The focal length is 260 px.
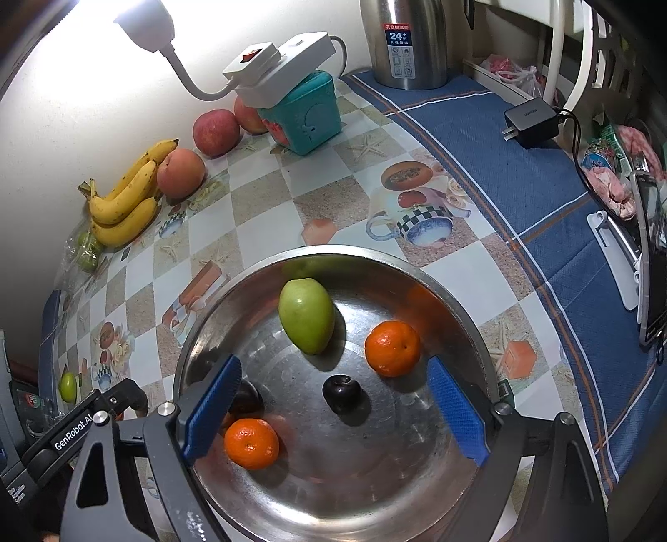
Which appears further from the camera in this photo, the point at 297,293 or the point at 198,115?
the point at 198,115

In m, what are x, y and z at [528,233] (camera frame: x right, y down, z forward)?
(0.179, -0.048, 0.179)

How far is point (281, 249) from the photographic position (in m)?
0.229

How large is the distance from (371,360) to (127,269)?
36.2 centimetres

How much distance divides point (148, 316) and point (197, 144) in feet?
0.833

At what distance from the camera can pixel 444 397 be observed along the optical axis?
0.289 ft

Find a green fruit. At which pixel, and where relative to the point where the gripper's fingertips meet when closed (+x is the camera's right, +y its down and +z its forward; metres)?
[307, 316], offset (-0.018, -0.017, 0.037)

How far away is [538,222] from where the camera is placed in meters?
0.180

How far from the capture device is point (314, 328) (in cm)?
16.6

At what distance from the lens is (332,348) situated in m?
0.189

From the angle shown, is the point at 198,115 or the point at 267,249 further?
the point at 198,115

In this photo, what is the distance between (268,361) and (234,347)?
0.033 meters

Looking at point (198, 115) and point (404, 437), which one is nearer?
point (404, 437)

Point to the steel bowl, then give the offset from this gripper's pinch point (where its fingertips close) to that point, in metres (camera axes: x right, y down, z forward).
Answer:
(389, 445), offset (0.039, 0.075, 0.023)

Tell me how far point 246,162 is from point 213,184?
55 mm

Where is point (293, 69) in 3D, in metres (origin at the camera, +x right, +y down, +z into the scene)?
(-0.037, -0.209, 0.178)

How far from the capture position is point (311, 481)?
0.153 m

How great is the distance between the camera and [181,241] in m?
0.274

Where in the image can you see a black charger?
(532, 121)

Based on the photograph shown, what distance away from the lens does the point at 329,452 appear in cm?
16.0

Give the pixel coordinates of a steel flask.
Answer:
(407, 42)

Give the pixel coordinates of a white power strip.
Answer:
(279,63)

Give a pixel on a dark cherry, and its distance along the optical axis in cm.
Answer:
(342, 393), 15.2 cm
